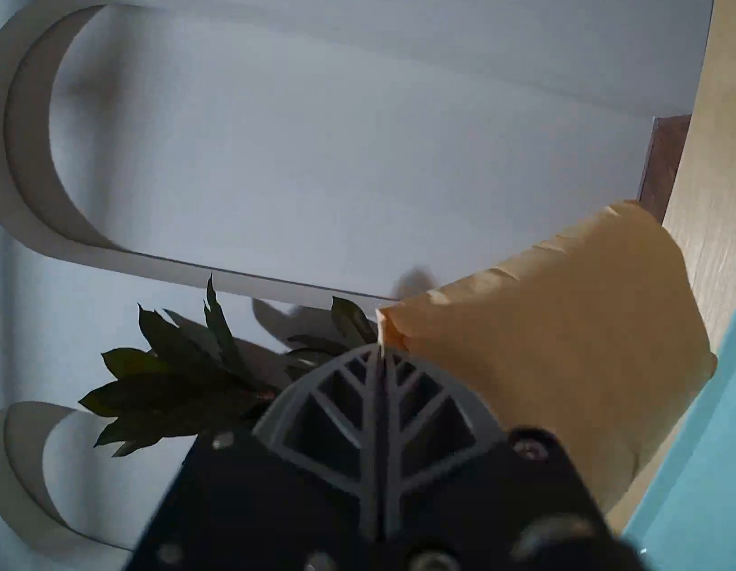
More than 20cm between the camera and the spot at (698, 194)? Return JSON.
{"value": true}

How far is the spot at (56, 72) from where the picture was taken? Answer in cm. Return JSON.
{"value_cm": 125.5}

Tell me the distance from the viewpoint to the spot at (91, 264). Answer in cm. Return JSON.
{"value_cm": 126.7}

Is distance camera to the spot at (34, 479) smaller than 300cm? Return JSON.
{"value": true}

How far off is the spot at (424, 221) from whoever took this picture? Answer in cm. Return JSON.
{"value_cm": 143.0}

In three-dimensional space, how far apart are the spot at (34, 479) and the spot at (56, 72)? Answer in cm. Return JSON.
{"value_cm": 158.8}

